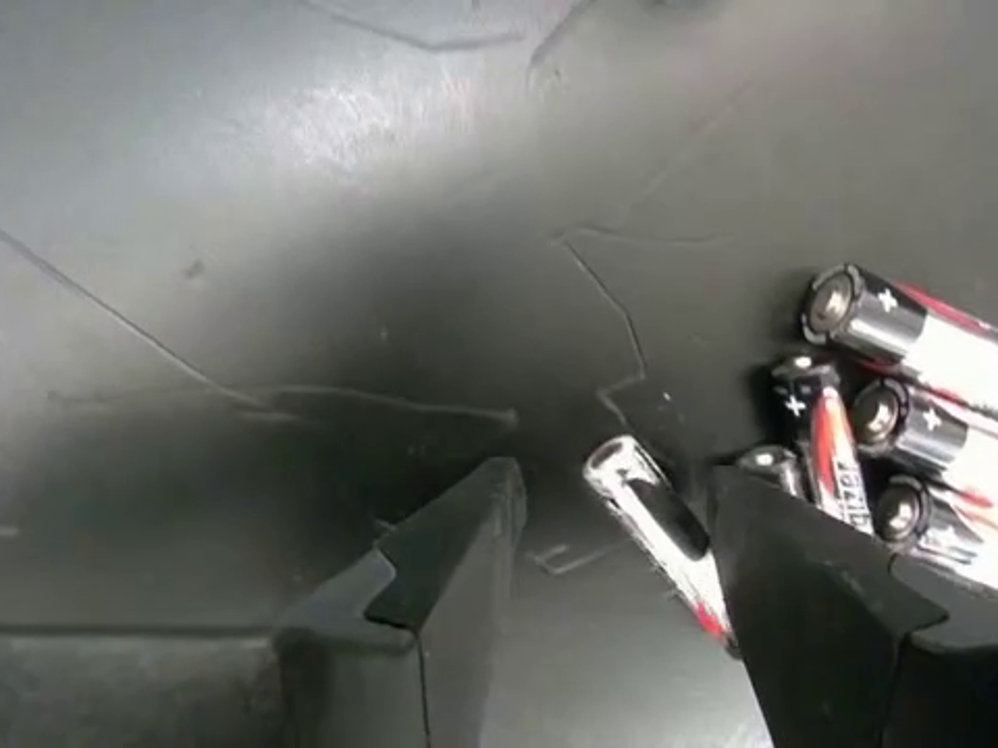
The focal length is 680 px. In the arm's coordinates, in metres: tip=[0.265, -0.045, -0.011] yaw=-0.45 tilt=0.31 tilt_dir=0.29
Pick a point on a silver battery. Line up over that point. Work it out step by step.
Silver battery: at (947, 443)
Going straight down, the gripper lands at: (607, 497)
Gap right in the picture ≈ 0.047 m
Gap up in the picture ≈ 0.011 m
Picture right, in the arm's axes = (cos(yaw), sin(yaw)) = (cos(-0.45), sin(-0.45)) = (0.900, -0.435)
Picture up, in the arm's axes = (-sin(yaw), cos(yaw)) = (0.435, 0.900)
Move = gap right * picture right + gap up * picture up = 0.047 * (0.900, -0.435) + 0.011 * (0.435, 0.900) = (0.047, -0.011) m
Goal = tip + move = (0.265, -0.045) + (0.047, -0.011) = (0.312, -0.056) m
Distance to move = sqrt(0.047^2 + (-0.011)^2) = 0.048 m
Lined up before moving (within 0.02 m)? 0.048 >= 0.02, so no
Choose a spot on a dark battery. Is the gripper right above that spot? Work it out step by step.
Dark battery: at (934, 345)
Going straight down, the gripper lands at: (607, 497)
Gap right in the picture ≈ 0.043 m
Gap up in the picture ≈ 0.025 m
Picture right, in the arm's axes = (cos(yaw), sin(yaw)) = (cos(-0.45), sin(-0.45)) = (0.900, -0.435)
Picture up, in the arm's axes = (-sin(yaw), cos(yaw)) = (0.435, 0.900)
Move = gap right * picture right + gap up * picture up = 0.043 * (0.900, -0.435) + 0.025 * (0.435, 0.900) = (0.050, 0.004) m
Goal = tip + move = (0.265, -0.045) + (0.050, 0.004) = (0.315, -0.041) m
Distance to move = sqrt(0.050^2 + 0.004^2) = 0.050 m
Lined up (within 0.02 m)? 0.050 >= 0.02, so no
